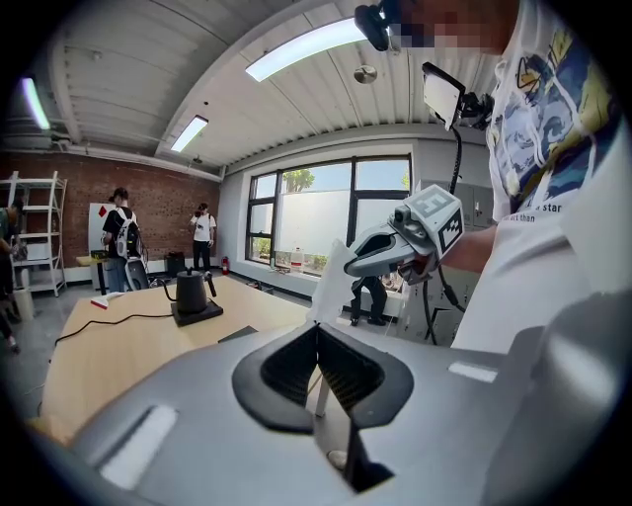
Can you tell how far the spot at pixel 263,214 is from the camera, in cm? about 341.2 cm
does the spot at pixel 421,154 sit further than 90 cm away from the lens yes
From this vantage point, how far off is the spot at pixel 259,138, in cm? about 233.3 cm
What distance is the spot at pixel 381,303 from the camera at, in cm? about 186.6 cm
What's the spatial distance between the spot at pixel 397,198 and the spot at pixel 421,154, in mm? about 739 mm
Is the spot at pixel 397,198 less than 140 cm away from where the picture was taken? no
